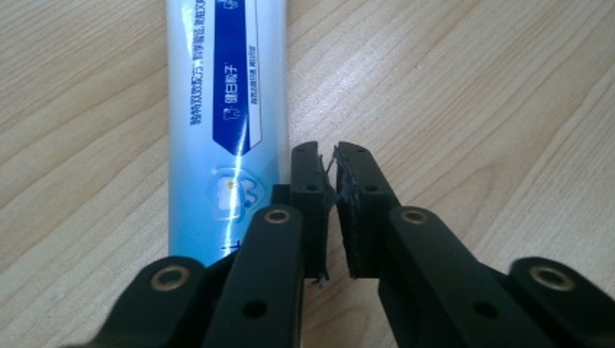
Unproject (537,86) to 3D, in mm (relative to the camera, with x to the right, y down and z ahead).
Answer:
(107, -40, 144)

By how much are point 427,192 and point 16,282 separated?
15.5cm

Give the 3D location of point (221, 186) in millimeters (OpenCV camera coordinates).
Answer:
(-25, 4, 92)

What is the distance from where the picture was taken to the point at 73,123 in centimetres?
12.4

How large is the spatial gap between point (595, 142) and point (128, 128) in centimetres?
20.1

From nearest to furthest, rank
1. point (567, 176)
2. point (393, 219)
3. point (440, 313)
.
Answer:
1. point (440, 313)
2. point (393, 219)
3. point (567, 176)

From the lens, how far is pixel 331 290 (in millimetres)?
115

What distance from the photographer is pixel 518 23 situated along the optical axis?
0.153 meters

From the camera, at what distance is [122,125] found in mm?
126

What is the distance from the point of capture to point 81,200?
0.117 metres

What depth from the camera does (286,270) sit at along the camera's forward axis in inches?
2.28

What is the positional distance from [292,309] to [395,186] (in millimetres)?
88

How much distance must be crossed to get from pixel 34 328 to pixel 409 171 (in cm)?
14.7

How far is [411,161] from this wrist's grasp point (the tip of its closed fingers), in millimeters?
39

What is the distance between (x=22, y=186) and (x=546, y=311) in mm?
161

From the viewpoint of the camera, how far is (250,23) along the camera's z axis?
109 millimetres

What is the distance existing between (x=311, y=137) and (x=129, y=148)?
0.237 feet

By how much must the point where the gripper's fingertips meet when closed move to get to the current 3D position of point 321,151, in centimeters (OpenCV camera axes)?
(-0.4, -1.6, 1.6)

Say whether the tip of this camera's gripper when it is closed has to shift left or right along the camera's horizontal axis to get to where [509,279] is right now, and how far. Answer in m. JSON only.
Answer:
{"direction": "right", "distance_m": 0.028}

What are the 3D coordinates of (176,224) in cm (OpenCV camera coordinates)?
(-3.7, 1.4, 8.9)

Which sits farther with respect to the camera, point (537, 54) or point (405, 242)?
point (537, 54)

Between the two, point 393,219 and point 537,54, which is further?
point 537,54

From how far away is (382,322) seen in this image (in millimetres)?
114

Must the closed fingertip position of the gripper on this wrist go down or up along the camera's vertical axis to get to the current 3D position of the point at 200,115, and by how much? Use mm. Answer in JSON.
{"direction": "up", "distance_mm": 25}

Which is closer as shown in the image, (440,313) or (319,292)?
(440,313)

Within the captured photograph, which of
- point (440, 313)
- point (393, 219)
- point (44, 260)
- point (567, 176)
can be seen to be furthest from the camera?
point (567, 176)

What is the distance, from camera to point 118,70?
0.131 m
